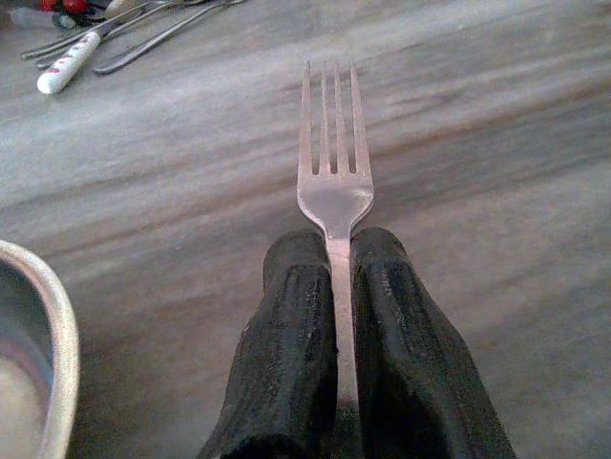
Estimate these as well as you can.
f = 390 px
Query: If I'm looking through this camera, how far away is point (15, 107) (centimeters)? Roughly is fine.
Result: 23 centimeters
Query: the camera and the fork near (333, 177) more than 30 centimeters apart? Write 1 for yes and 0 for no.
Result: 0
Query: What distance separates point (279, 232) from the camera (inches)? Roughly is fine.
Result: 5 inches
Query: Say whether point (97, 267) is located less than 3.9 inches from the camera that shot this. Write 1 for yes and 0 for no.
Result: 0
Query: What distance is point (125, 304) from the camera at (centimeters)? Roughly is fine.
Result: 12 centimeters
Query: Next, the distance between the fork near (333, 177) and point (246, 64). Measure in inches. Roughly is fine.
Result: 5 inches
